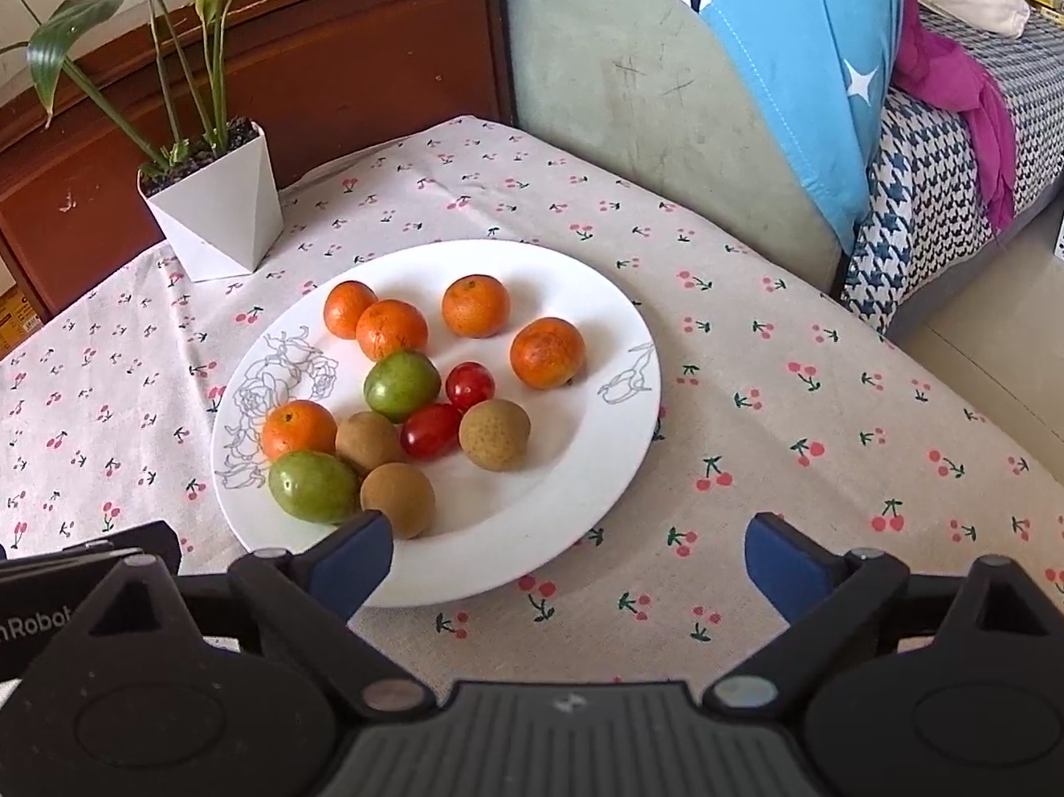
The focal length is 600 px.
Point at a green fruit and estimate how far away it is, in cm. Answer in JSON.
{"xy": [311, 485], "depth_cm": 20.3}
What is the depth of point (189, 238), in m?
0.316
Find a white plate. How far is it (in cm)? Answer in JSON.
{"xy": [503, 525], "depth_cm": 21.0}
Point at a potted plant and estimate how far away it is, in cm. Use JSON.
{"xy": [208, 188], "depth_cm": 30.2}
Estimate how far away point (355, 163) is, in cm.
44.4
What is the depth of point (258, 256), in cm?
36.0
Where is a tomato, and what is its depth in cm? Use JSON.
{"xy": [471, 384], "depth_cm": 23.5}
